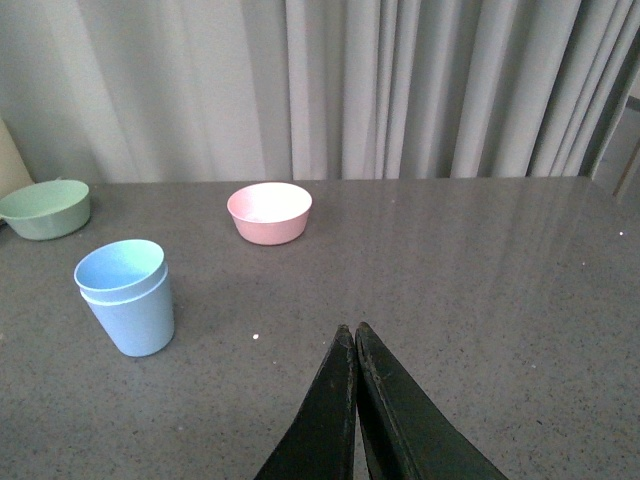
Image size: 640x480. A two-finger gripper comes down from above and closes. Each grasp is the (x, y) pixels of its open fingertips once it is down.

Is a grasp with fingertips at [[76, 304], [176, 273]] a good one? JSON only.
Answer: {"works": true}

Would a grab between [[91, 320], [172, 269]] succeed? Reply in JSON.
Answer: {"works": true}

